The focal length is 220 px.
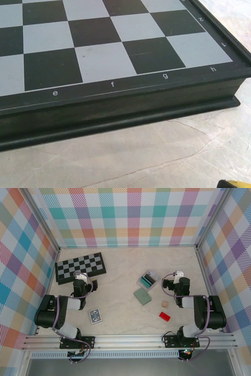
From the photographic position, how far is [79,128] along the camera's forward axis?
0.166m

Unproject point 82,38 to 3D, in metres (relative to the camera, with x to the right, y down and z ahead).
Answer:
(-0.037, -0.047, 0.186)

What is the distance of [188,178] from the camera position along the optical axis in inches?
6.19

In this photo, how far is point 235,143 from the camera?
0.182 m

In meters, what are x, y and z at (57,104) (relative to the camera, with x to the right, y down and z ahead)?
(-0.044, 0.007, 0.140)

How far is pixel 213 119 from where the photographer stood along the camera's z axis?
0.195 metres

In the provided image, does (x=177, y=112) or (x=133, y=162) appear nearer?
(x=133, y=162)

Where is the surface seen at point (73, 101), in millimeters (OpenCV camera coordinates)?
(-34, 5, 143)

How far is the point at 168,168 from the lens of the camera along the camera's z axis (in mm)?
161

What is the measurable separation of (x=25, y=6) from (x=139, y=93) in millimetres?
149

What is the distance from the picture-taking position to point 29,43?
0.577 ft

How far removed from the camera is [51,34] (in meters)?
0.186

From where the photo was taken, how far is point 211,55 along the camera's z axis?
0.187 metres

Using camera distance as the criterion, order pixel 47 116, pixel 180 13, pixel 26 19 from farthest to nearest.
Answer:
pixel 180 13 → pixel 26 19 → pixel 47 116

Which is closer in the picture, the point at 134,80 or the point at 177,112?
the point at 134,80

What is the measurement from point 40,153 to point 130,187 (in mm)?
70

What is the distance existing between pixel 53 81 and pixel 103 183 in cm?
7.9

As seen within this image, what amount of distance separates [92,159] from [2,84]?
3.23 inches

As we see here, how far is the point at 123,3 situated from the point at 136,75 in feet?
0.335

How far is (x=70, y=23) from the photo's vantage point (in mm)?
199

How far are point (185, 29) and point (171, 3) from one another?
46 mm

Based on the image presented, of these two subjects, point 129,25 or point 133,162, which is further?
point 129,25

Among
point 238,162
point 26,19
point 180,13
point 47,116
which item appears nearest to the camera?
point 47,116
